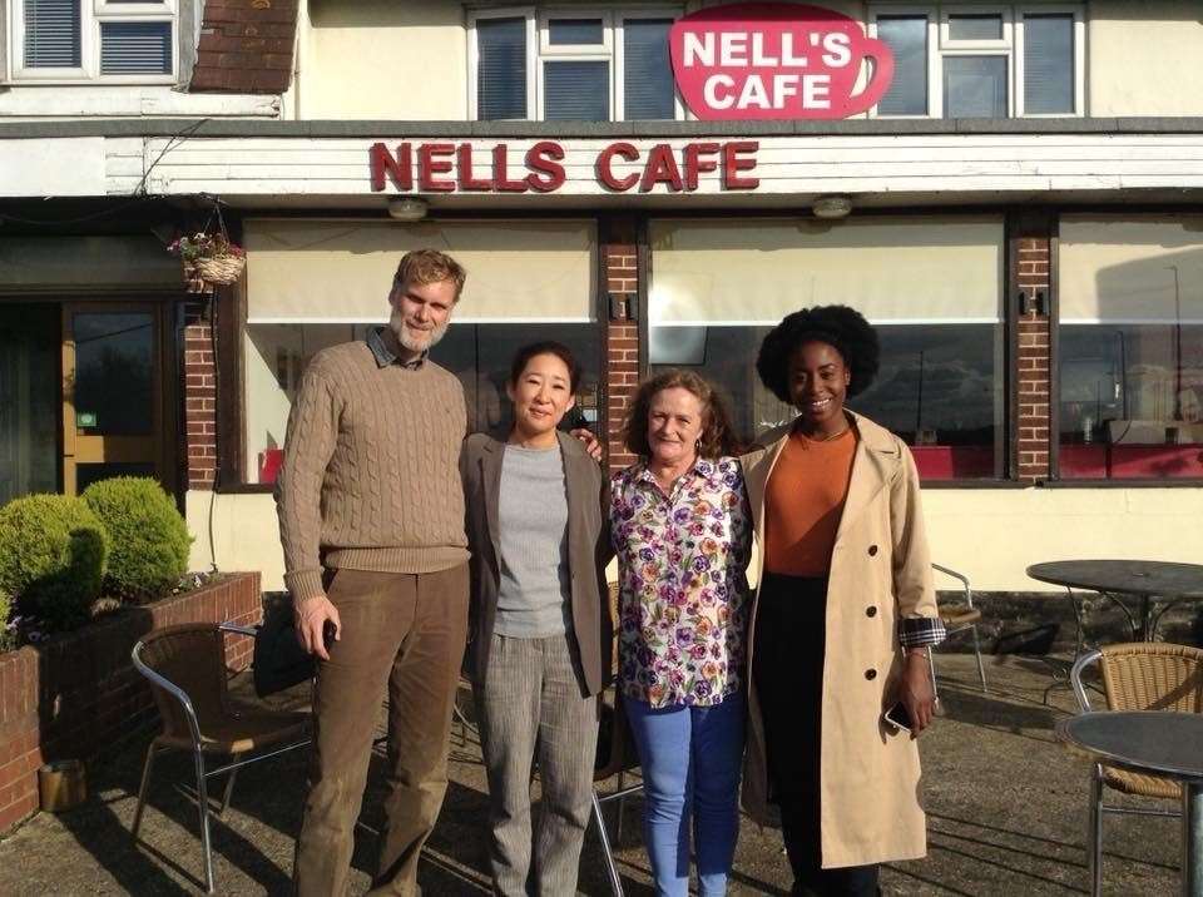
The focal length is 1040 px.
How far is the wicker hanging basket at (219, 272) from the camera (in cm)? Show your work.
Opposite edges: (193, 270), (245, 267)
Real size ≈ 32.4 cm
Size in the image = sqrt((245 - 193)^2 + (270 - 267)^2) = 52 px
Distance from the camera = focal length * real size / size in the image = 1040 * 32.4 / 52 = 648.0 cm
